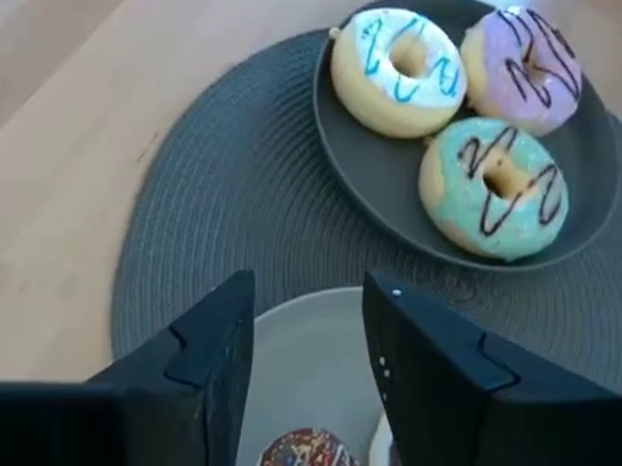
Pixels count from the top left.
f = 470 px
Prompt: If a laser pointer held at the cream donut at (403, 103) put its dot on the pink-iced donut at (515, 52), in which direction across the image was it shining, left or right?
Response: right

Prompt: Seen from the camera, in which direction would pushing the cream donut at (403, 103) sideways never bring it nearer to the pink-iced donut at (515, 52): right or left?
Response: left

